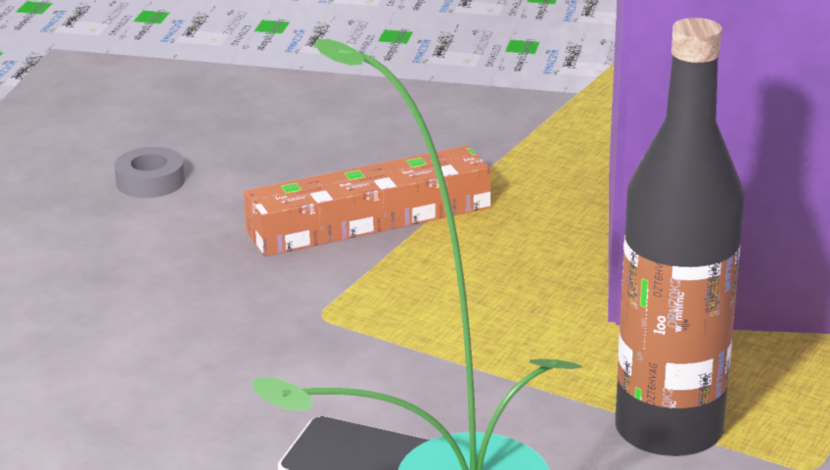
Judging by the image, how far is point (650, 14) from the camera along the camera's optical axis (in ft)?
4.22

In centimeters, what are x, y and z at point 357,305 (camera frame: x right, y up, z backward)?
(-4.5, -5.4, -144.4)

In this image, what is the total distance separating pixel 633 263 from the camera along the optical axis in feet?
4.00

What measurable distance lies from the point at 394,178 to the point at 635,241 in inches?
14.68

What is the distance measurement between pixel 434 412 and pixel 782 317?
283 mm

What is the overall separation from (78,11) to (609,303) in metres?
2.39

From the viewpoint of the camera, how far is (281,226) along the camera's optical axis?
1502 millimetres

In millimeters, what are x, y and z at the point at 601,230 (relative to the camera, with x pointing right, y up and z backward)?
(155, 4, -1542)

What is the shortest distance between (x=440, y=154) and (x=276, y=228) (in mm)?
168

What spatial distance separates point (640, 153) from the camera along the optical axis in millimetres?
1342

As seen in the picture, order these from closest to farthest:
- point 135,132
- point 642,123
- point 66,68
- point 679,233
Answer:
1. point 679,233
2. point 642,123
3. point 135,132
4. point 66,68

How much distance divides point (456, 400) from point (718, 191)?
266 mm

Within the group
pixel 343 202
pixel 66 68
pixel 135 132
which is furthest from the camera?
pixel 66 68

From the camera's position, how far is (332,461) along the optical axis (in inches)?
49.40

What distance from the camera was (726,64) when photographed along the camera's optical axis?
1.30m

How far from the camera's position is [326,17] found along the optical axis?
3.58 meters

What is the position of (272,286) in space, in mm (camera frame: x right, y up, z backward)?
(-113, -41, -1470)

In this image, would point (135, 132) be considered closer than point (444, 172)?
No

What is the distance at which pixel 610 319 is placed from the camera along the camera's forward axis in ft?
4.65

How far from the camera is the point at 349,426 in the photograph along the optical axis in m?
1.29

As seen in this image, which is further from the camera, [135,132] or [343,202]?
[135,132]

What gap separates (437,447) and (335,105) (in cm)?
67.2
